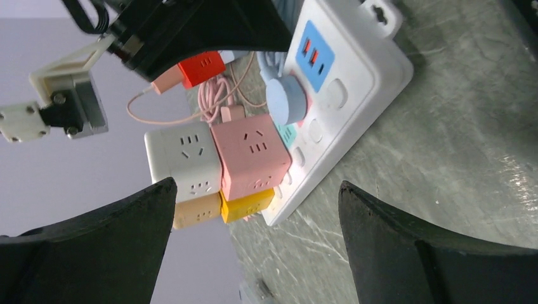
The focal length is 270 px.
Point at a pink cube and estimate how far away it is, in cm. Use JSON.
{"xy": [252, 152], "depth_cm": 24.7}
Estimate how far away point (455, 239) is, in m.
0.075
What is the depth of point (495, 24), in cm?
13.5
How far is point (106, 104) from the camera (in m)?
0.742
